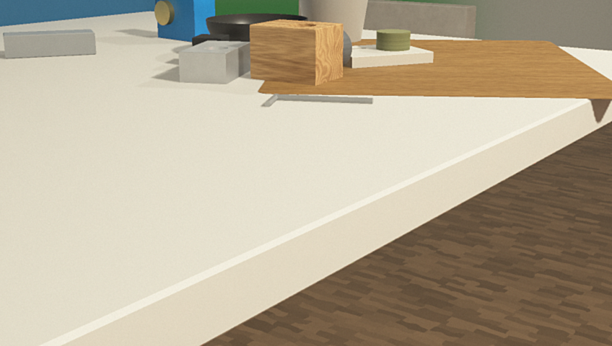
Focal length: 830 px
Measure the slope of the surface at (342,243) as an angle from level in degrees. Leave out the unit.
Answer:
90
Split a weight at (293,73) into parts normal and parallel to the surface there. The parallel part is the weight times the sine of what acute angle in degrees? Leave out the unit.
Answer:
90
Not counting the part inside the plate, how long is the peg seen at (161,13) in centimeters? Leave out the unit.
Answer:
0.7
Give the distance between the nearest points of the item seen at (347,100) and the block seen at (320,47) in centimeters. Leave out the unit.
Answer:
5.8
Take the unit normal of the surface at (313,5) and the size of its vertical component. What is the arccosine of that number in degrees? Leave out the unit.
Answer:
81
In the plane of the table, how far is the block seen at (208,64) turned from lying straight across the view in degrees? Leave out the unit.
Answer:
77
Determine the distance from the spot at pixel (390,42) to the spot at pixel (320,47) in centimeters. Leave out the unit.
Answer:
13.3
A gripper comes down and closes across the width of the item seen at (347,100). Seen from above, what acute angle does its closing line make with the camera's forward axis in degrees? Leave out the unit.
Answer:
11
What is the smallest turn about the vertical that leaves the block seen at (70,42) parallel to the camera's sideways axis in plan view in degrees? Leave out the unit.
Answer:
20
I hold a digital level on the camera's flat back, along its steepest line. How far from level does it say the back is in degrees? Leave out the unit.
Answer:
73
